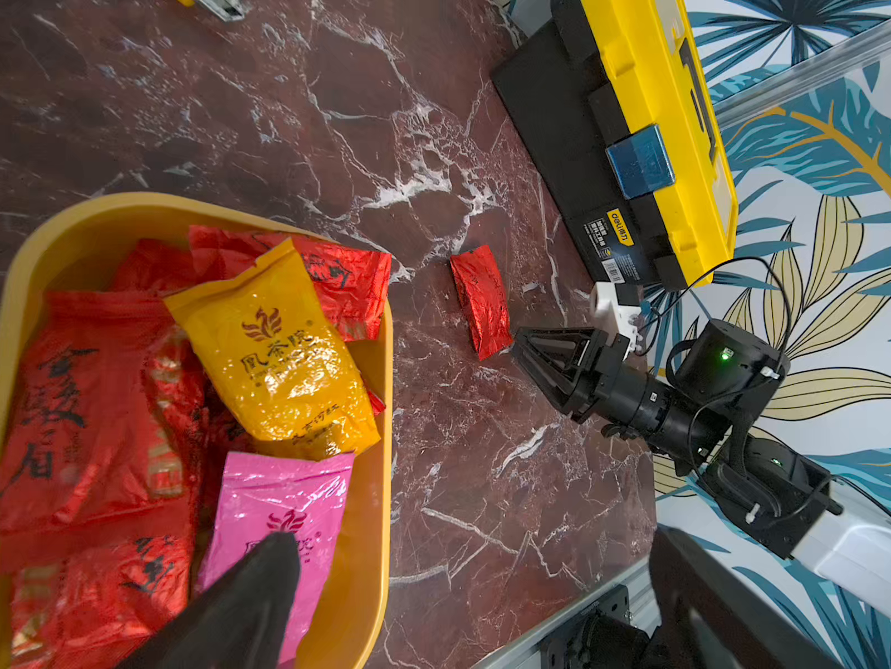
Q: Is the mustard-yellow plastic storage box at [83, 238] neither right of the centre nor in the exact middle of the photo?
[A] yes [B] no
A: A
Q: To put the pink sachet at [280, 504] dead centre, is aiming the camera a bit more to the right the correct fix?
[A] yes [B] no
A: B
Q: Trimming one side off the image so that the pink sachet at [280, 504] is cut out, which side goes, the right or left?
[A] left [B] right
A: A
Q: Suppose the left side of the image were blacked out. Would the part of the mustard-yellow plastic storage box at [83, 238] be hidden?
[A] yes [B] no
A: A
